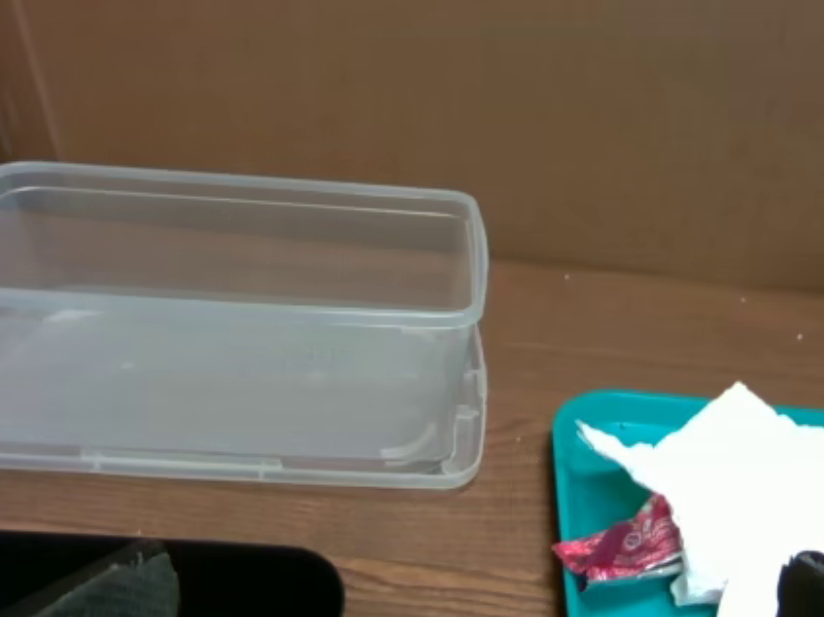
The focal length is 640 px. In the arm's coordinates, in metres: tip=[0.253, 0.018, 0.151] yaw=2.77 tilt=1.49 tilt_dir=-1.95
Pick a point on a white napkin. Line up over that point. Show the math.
White napkin: pixel (766, 483)
Going straight down, the gripper lands: below the picture
Gap right in the picture ≈ 0.165 m
Gap up in the picture ≈ 0.186 m
Picture right, in the arm's axes = (cos(yaw), sin(yaw)) = (cos(2.77), sin(2.77)) = (-0.932, 0.363)
Picture up, in the arm's axes = (-sin(yaw), cos(yaw)) = (-0.363, -0.932)
Move = gap right × picture right + gap up × picture up = 0.165 × (-0.932, 0.363) + 0.186 × (-0.363, -0.932) = (-0.221, -0.113) m
Target = tip + move = (0.253, 0.018) + (-0.221, -0.113) = (0.032, -0.095) m
Distance to move = √((-0.221)² + (-0.113)²) = 0.248 m
Lined up before the move (within 0.02 m)? 0.248 ≥ 0.02, so no
